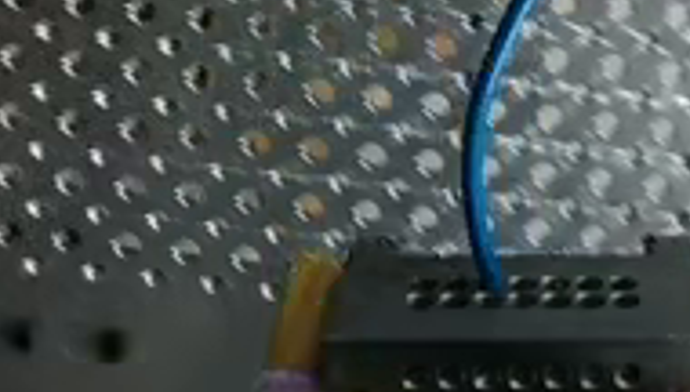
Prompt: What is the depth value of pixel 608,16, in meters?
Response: 0.36 m

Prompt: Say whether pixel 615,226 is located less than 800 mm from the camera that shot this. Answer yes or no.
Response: yes

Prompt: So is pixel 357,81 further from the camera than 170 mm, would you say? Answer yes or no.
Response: yes

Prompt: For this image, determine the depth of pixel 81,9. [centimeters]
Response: 38 cm

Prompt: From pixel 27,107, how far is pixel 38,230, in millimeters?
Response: 42 mm

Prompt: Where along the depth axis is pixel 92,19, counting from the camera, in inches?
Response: 15 in

